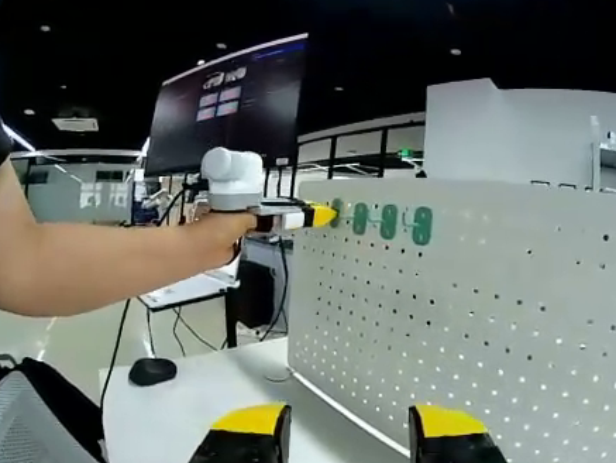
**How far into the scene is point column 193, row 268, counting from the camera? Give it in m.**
Roughly 0.333 meters.

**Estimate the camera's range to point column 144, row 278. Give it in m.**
That's 0.287 meters.

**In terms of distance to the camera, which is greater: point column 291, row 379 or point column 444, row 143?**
The farther one is point column 444, row 143.

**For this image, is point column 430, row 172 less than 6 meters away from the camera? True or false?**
True

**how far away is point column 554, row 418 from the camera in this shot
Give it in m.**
The depth is 0.172 meters.

